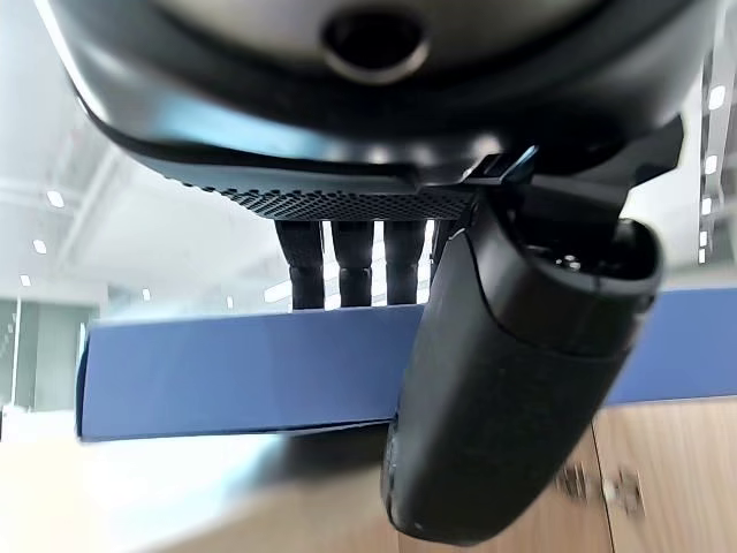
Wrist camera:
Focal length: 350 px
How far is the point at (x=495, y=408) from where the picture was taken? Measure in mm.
Depth: 67 mm.
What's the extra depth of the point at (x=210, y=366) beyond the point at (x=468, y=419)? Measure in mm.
About 36 mm further away.
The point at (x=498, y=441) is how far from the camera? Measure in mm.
Maybe 72 mm.
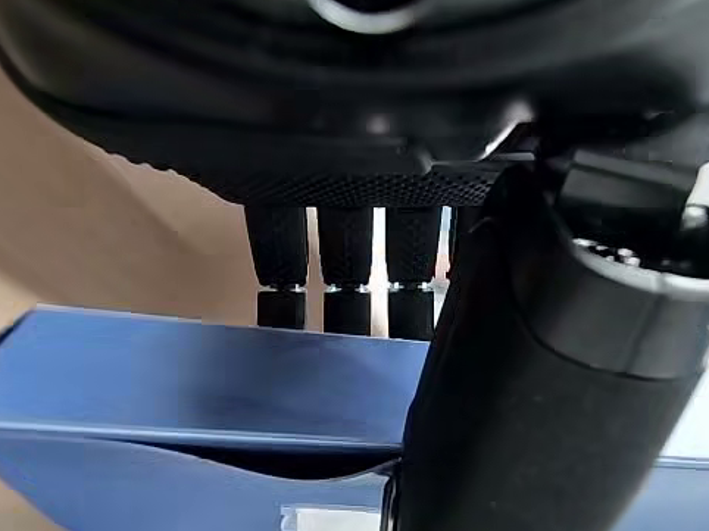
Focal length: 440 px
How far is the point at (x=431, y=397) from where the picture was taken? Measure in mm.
Depth: 77 mm.
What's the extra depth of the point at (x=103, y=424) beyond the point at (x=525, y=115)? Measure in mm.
About 51 mm further away.
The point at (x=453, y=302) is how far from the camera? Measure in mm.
Maybe 72 mm.
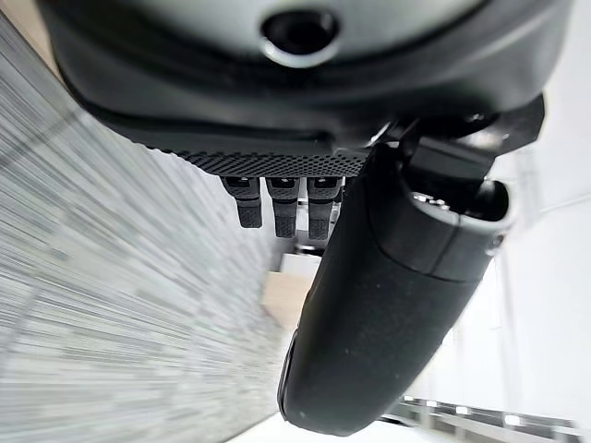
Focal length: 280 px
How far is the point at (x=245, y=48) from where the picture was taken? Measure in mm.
Depth: 47 mm.
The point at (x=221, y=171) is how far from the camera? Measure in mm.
Maybe 107 mm.
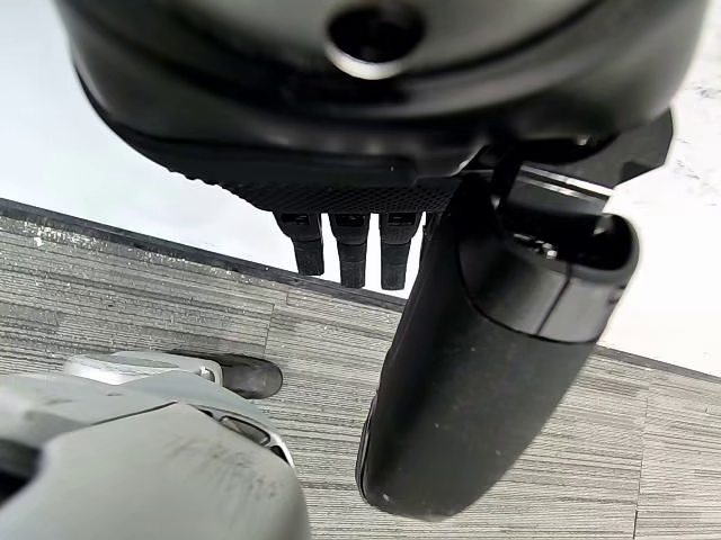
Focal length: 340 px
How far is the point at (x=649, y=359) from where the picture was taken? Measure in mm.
Depth: 778 mm.
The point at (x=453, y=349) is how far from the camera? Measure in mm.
Maybe 61 mm.
